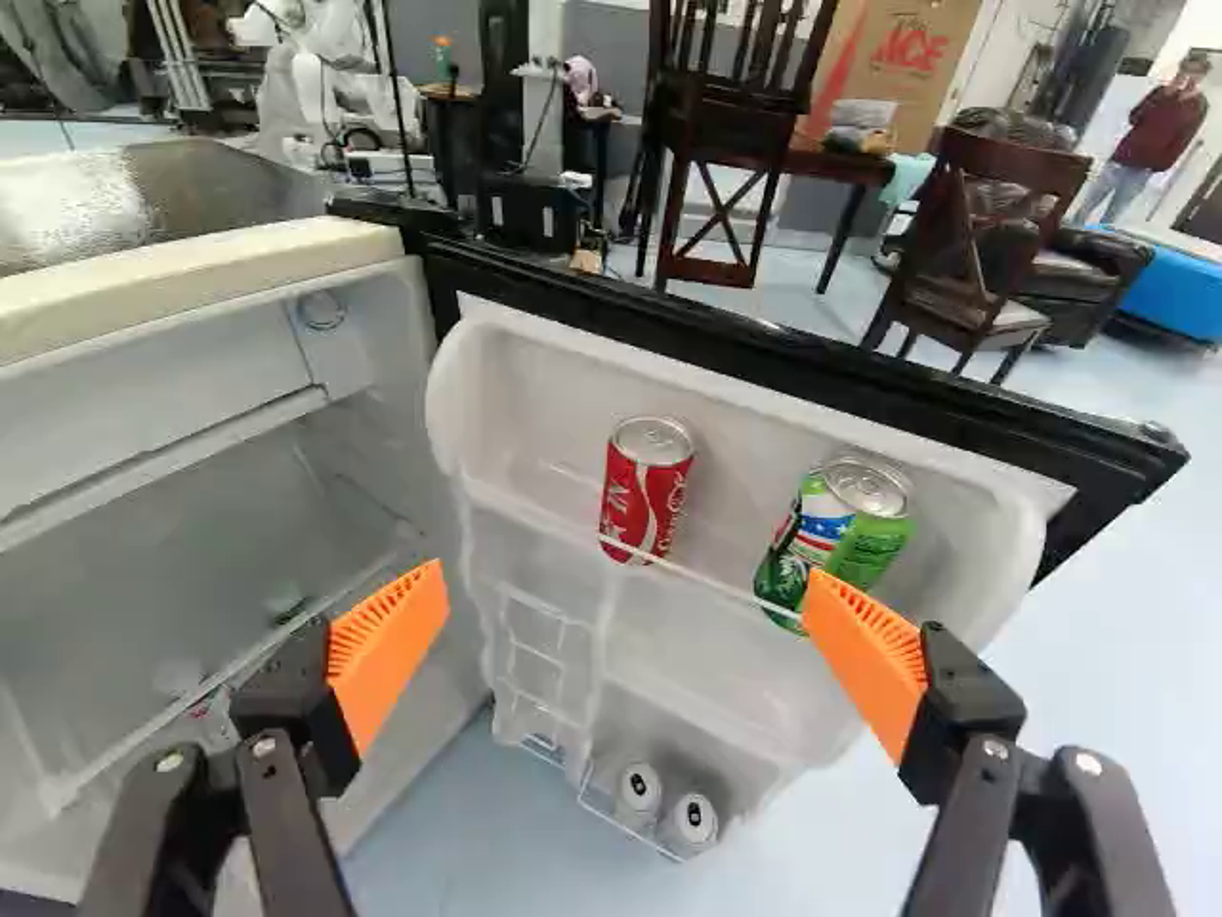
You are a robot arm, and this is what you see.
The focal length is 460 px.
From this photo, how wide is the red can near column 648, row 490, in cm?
around 5.2 centimeters
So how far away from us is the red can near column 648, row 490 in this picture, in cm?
around 28.9 centimeters
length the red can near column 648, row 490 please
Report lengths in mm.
around 93 millimeters
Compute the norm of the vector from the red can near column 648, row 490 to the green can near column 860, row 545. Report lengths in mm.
around 124 millimeters
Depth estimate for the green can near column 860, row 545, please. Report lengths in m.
around 0.247 meters
